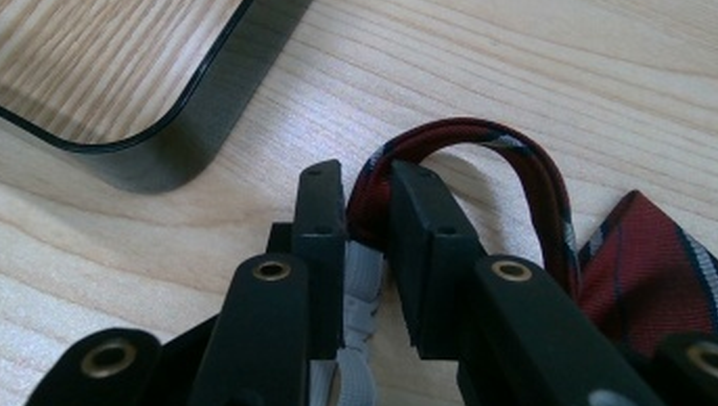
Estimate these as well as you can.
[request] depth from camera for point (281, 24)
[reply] 118 mm
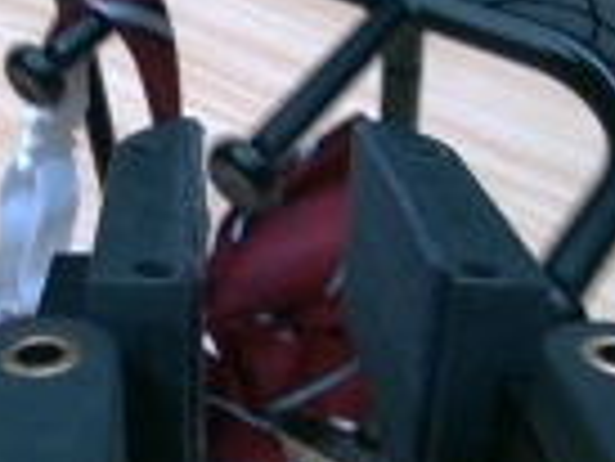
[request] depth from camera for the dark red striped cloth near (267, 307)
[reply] 246 mm
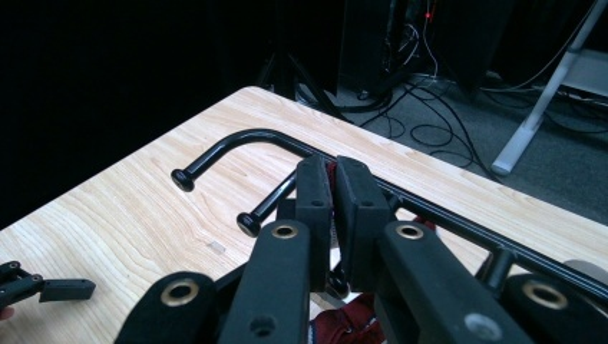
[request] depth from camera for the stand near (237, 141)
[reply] 171 mm
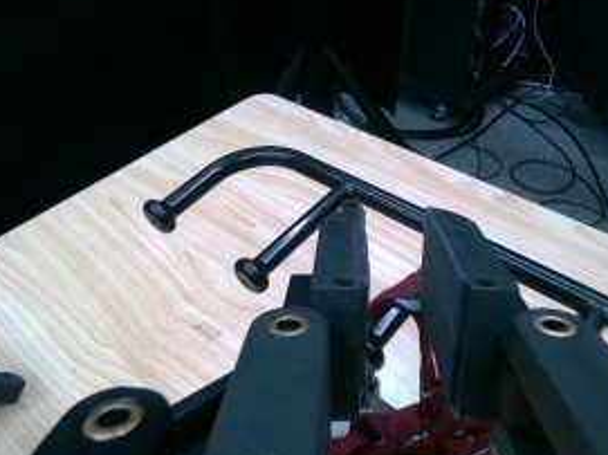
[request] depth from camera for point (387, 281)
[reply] 382 mm
